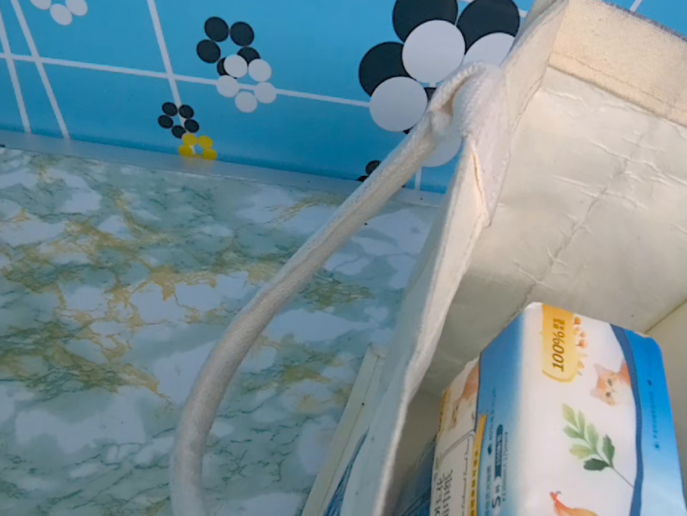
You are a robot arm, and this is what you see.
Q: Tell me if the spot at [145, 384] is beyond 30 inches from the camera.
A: no
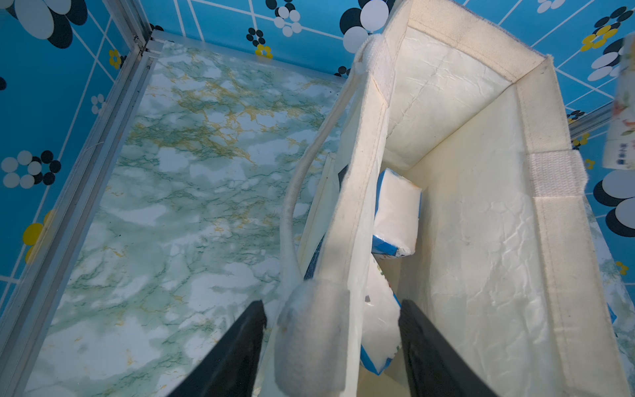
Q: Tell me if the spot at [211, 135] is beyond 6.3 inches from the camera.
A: yes
